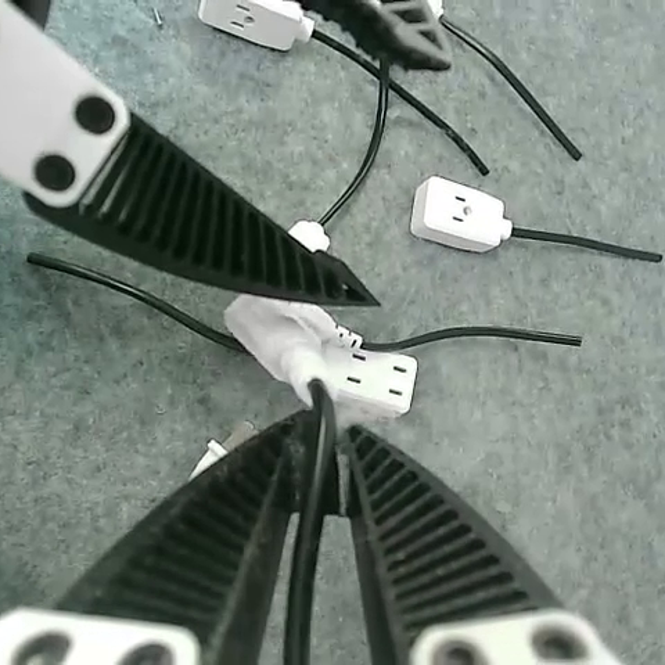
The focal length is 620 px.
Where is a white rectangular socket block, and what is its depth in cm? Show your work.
Pixel: (374, 381)
Endpoints: (364, 415), (371, 352)
Size in pixels = √((371 − 364)² + (415 − 352)²) = 63 px
Physical size ≈ 3.2 cm
Distance = focal length × physical size ÷ size in pixels = 620 × 3.2 ÷ 63 = 31.5 cm
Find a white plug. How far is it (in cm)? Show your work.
Pixel: (455, 215)
Endpoints: (414, 202), (510, 234)
Size in pixels = √((510 − 414)² + (234 − 202)²) = 101 px
Physical size ≈ 5.9 cm
Distance = focal length × physical size ÷ size in pixels = 620 × 5.9 ÷ 101 = 36.2 cm
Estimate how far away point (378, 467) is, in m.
0.121
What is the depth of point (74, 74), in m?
0.094
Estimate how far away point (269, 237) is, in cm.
12.5
